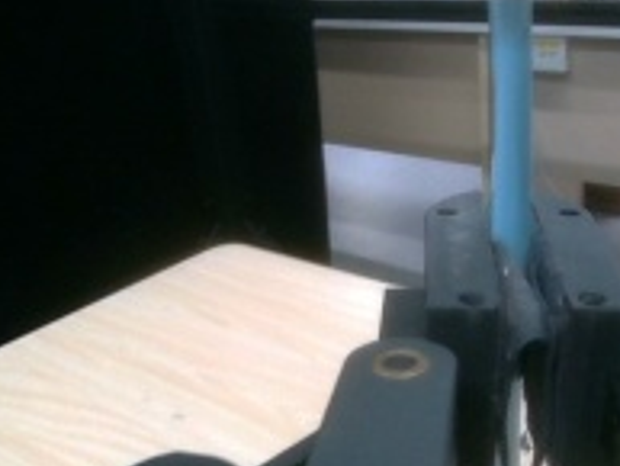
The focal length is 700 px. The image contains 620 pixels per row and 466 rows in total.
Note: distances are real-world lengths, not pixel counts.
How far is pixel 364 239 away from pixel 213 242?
67.7 cm

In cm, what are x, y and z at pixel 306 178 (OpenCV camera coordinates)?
(-0.1, -11.4, 147.2)

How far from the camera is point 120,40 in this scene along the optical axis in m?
1.384

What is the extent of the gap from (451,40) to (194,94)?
592 mm

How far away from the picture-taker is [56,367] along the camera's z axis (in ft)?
1.708

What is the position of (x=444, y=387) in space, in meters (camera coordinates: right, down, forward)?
(0.013, 0.015, 0.068)

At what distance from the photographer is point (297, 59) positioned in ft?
4.483

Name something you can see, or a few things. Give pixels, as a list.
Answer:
- stick (502, 43)

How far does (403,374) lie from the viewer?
7.1 centimetres

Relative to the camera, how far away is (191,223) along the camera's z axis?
1.586 meters

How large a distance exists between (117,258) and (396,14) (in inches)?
29.33

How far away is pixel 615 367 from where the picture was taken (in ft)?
0.241

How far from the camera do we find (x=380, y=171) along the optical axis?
273.4 centimetres

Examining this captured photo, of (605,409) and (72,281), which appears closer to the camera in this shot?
(605,409)

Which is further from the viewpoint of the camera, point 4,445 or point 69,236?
point 69,236

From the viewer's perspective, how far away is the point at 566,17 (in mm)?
978

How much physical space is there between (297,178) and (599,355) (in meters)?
1.418
